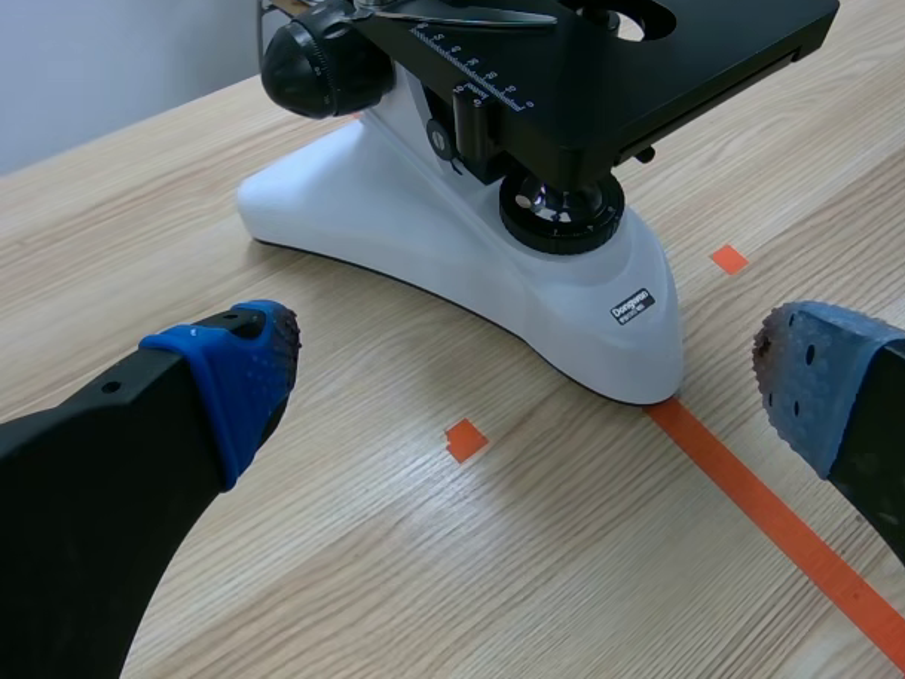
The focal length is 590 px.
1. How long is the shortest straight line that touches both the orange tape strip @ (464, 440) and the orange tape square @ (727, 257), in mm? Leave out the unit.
198
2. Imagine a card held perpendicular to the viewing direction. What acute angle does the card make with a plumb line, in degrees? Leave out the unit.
58
